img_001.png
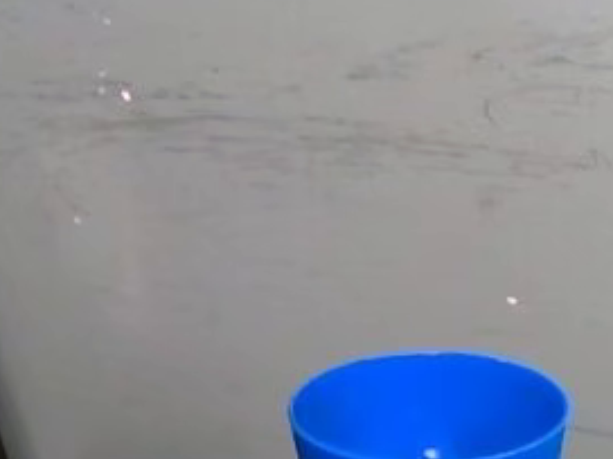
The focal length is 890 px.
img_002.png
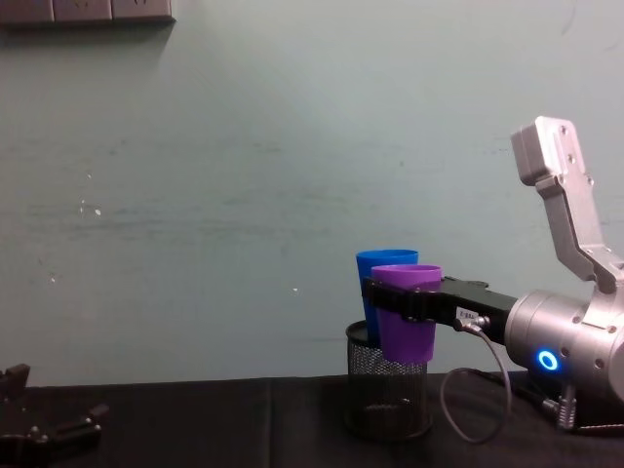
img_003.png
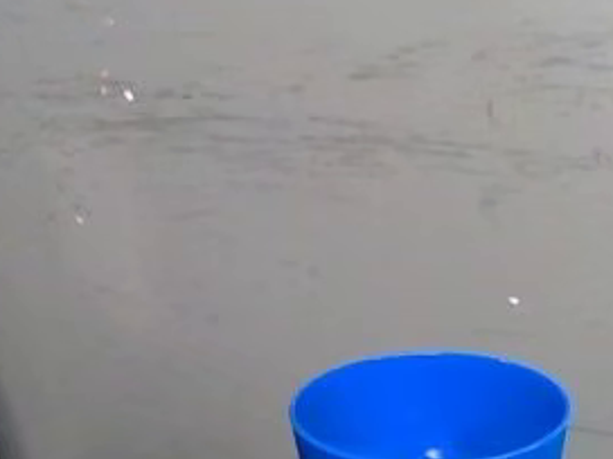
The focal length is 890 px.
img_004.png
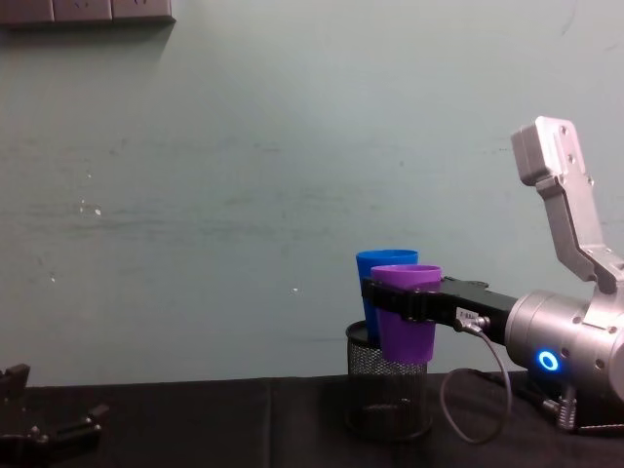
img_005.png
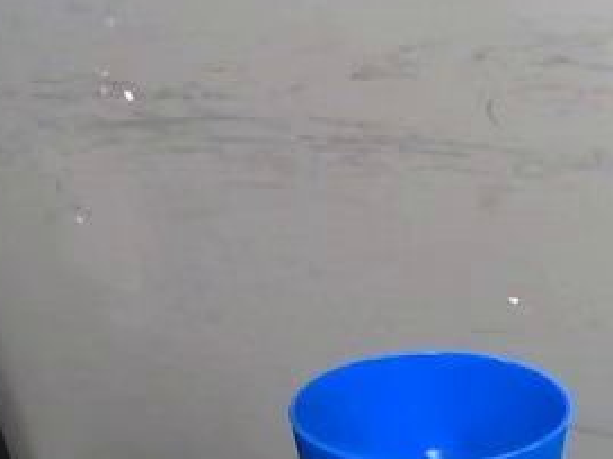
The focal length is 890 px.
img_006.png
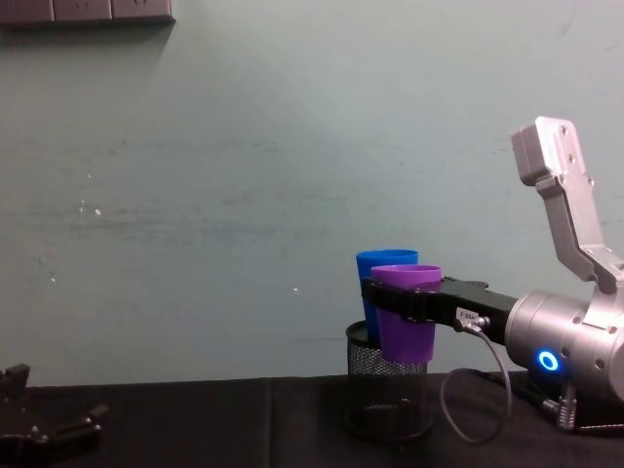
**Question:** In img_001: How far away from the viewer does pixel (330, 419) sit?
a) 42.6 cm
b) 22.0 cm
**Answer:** b)

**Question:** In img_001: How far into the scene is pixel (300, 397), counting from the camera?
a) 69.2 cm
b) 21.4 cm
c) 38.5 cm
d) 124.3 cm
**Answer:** b)

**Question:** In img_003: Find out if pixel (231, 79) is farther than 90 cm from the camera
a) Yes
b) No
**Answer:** b)

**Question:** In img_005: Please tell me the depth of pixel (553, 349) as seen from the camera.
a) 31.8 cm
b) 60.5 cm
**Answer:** b)

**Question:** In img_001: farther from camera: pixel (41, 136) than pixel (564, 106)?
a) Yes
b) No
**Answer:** a)

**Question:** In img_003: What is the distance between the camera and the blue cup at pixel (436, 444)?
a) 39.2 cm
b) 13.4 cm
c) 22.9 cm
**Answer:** c)

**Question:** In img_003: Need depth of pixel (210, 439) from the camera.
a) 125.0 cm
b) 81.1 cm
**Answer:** b)

